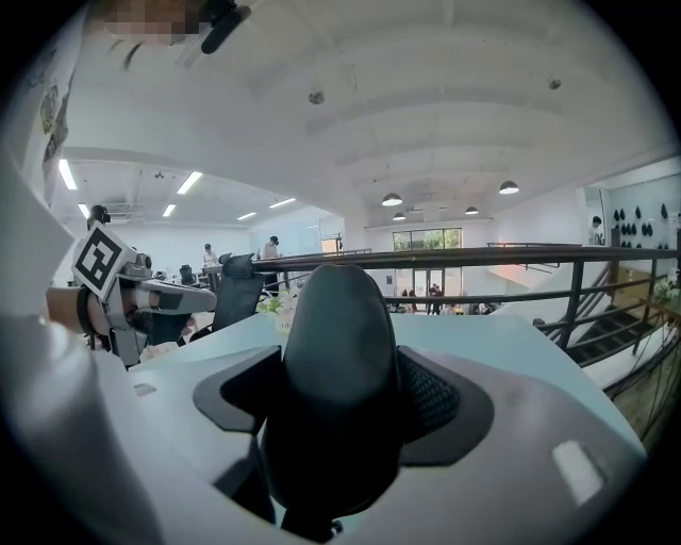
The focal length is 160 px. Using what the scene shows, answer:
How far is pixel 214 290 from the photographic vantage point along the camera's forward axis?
1.397 metres

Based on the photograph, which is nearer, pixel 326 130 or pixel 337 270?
pixel 337 270

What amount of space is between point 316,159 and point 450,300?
3838mm

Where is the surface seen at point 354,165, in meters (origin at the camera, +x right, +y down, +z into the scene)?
(0.414, -2.892, 4.038)

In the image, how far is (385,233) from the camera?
21.227 ft

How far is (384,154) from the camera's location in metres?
3.582

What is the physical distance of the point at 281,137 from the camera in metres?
2.262

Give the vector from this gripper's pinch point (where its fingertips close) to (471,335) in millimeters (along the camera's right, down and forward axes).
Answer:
(428, 163, 297)

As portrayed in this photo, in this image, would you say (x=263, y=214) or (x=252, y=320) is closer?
(x=252, y=320)

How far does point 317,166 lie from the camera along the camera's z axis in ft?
10.922

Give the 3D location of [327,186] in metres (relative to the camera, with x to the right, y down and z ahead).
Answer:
(-0.329, -2.081, 3.815)

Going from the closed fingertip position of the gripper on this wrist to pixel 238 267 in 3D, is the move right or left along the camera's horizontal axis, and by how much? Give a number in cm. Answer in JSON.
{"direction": "left", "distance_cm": 67.9}

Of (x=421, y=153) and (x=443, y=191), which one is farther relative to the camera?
(x=443, y=191)

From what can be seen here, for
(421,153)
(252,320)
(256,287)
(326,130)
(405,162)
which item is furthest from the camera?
(405,162)

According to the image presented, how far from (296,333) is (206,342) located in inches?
25.43

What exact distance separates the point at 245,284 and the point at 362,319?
1075 mm

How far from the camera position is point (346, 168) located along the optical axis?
417.9 cm

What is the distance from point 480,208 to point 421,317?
7.089 meters

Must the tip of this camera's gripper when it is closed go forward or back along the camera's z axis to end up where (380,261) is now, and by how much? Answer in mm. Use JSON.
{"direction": "forward", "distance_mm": 627}

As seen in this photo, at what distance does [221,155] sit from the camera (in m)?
1.535

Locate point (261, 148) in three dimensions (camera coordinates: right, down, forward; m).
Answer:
(-1.239, -1.884, 2.016)

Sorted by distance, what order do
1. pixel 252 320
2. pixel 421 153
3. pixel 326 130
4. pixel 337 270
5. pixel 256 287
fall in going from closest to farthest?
pixel 337 270 → pixel 252 320 → pixel 256 287 → pixel 326 130 → pixel 421 153

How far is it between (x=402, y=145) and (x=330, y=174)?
1.962 m

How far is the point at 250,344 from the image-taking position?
481mm

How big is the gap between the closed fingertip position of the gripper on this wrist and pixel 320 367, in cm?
2.3

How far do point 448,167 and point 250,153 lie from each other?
513.6 cm

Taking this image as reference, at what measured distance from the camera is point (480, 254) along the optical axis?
0.558 meters
